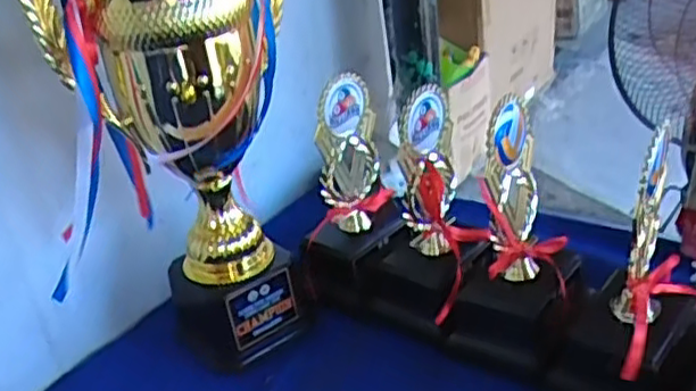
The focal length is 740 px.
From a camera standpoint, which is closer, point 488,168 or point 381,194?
point 488,168

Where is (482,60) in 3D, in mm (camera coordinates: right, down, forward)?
(305, -305, 1681)

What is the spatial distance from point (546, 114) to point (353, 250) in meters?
1.37

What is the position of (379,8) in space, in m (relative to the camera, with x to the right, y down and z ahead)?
(0.035, -0.207, 0.822)

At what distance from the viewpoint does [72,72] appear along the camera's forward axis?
497 mm

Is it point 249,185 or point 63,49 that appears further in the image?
point 249,185

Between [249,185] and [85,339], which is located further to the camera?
[249,185]

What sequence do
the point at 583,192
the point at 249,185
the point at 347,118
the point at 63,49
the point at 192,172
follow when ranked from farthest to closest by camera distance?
1. the point at 583,192
2. the point at 249,185
3. the point at 347,118
4. the point at 192,172
5. the point at 63,49

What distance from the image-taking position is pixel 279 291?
62.2 centimetres

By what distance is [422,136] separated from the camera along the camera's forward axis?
1.906 feet

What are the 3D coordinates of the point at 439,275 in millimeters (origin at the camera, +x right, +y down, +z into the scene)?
(76, 67, 617)

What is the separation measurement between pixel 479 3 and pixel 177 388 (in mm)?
1271

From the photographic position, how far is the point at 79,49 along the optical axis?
1.614ft

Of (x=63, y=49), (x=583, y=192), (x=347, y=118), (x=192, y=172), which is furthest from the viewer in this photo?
(x=583, y=192)

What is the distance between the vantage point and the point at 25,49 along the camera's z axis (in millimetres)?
525

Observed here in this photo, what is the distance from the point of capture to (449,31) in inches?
74.55

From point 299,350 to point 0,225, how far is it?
254 mm

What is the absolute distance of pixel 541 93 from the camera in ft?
6.18

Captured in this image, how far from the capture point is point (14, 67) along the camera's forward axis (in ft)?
1.76

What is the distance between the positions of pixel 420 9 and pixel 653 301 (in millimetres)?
377

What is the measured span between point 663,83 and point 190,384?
0.61 metres

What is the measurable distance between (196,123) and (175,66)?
42mm

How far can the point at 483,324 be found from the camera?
57.4 centimetres
